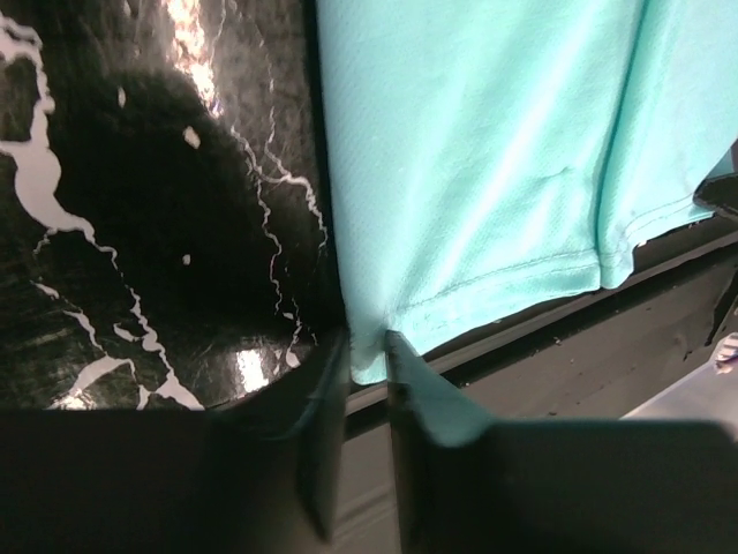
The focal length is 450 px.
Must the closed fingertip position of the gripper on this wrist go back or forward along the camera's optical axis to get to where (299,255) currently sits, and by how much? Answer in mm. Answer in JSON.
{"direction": "back", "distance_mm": 21}

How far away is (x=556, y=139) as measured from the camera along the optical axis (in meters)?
0.17

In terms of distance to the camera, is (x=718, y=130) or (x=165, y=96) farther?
(x=718, y=130)

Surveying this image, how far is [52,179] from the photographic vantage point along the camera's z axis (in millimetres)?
89

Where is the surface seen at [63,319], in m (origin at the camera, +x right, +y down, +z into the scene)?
(-0.071, 0.009, 0.103)

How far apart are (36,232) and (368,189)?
7.9 centimetres

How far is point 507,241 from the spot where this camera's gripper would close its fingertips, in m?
0.07

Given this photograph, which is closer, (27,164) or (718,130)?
(27,164)

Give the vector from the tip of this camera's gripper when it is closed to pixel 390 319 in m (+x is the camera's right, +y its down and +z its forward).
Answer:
(0.009, -0.006, 0.008)

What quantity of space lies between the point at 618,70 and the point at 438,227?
94mm

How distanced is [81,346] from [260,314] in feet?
0.15

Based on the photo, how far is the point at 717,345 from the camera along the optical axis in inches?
15.20

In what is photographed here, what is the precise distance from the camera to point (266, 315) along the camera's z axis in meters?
0.13

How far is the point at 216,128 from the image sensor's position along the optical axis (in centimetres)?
10.0

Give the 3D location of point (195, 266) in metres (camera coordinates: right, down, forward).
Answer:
(-0.044, -0.004, 0.113)

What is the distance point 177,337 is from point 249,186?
46mm

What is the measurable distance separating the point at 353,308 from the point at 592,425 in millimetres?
116

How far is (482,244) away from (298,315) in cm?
7.5

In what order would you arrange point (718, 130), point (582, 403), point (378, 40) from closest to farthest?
point (378, 40)
point (718, 130)
point (582, 403)

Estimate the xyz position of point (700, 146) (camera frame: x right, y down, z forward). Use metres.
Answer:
(0.156, -0.064, 0.210)

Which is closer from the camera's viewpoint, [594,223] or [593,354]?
[594,223]

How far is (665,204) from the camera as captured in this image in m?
0.22

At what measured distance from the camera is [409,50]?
0.379 ft

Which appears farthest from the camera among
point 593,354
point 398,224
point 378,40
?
point 593,354

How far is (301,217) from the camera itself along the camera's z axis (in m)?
0.12

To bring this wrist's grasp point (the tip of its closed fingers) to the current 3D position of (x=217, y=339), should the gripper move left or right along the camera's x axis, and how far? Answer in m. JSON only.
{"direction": "left", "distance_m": 0.042}

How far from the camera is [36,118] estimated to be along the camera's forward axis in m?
0.08
